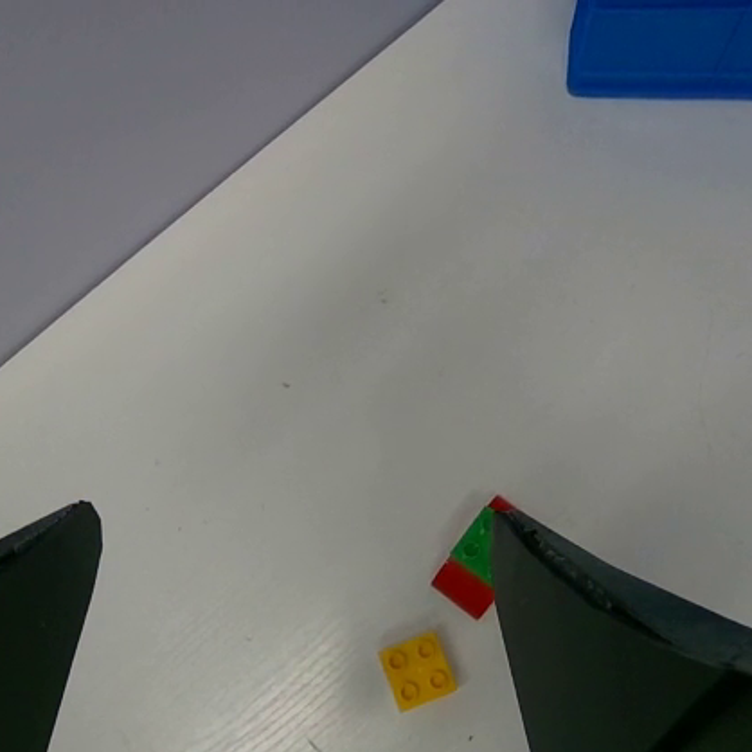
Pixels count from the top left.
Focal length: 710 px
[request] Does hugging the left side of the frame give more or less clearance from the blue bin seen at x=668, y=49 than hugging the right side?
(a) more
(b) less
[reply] a
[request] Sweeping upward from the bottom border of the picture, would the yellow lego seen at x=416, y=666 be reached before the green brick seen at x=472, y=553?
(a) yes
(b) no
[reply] a
